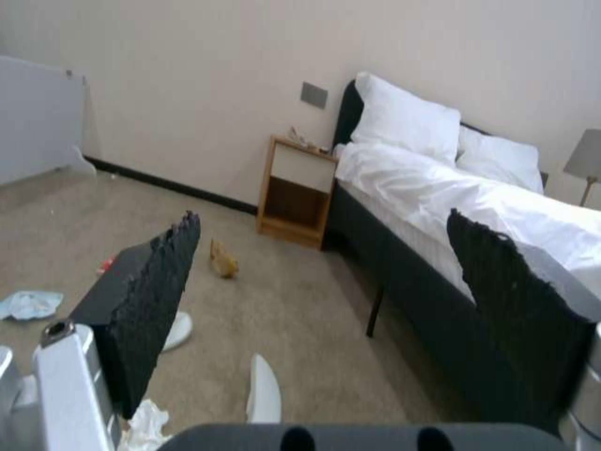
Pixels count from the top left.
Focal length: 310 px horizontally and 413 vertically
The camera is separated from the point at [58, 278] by 0.94m.
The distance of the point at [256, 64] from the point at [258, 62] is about 0.01m.
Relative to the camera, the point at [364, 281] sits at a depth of 1.67m.
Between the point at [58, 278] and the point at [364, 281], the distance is 1.32m.
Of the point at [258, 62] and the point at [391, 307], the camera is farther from the point at [258, 62].
